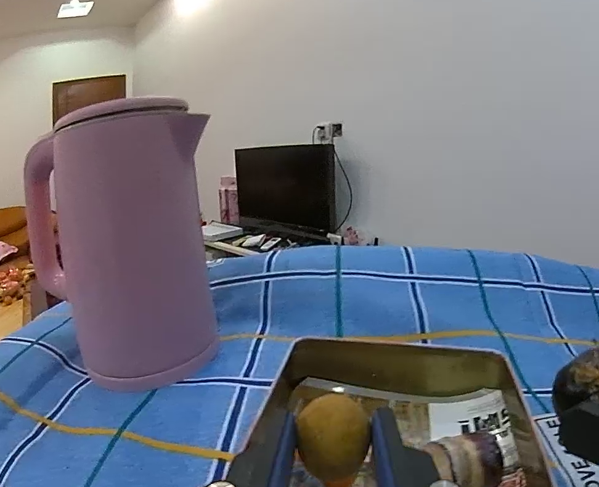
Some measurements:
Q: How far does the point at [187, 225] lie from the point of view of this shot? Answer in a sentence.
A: The point at [187, 225] lies at roughly 291 mm from the camera.
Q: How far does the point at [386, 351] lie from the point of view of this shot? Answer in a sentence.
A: The point at [386, 351] lies at roughly 242 mm from the camera.
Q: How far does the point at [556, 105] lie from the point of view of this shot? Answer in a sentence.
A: The point at [556, 105] lies at roughly 1075 mm from the camera.
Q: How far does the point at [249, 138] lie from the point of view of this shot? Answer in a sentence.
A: The point at [249, 138] lies at roughly 2380 mm from the camera.
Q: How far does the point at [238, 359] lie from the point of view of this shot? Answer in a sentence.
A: The point at [238, 359] lies at roughly 311 mm from the camera.
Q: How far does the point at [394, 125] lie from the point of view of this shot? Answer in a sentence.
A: The point at [394, 125] lies at roughly 1607 mm from the camera.
